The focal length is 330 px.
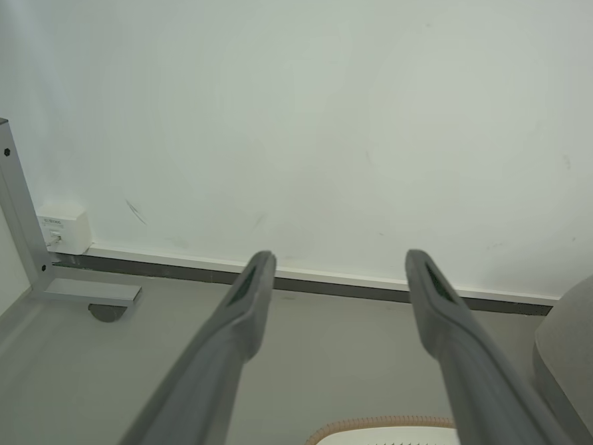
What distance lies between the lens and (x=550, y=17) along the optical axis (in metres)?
0.502

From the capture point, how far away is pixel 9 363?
23.06 inches

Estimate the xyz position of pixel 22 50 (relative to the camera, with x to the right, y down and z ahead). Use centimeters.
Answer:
(-46.9, -29.6, 59.0)

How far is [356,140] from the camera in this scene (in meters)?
0.630

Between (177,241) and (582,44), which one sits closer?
(582,44)

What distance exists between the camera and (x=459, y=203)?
26.96 inches

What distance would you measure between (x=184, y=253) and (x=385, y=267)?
0.481 metres

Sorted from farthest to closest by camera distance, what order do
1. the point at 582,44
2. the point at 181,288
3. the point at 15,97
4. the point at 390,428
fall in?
the point at 181,288, the point at 15,97, the point at 582,44, the point at 390,428

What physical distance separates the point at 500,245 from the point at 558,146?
0.253 m

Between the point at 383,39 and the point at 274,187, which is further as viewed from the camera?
the point at 274,187

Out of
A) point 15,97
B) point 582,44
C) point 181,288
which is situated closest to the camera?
point 582,44

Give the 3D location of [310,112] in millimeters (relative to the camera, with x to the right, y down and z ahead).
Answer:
(28, -204, 611)

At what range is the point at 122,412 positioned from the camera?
53.7cm

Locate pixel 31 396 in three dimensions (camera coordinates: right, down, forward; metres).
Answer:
(-0.432, 0.284, 0.544)

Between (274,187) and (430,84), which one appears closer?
(430,84)

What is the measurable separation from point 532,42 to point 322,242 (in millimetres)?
555

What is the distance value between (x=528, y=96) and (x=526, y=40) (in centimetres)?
9.9

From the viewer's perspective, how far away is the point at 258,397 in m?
0.580

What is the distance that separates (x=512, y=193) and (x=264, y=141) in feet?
1.783

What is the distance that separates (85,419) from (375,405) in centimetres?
48.7

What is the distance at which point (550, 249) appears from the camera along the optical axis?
73.1 centimetres

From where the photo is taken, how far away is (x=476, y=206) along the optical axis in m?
0.685

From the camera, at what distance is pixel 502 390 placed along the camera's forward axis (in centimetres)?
5.6
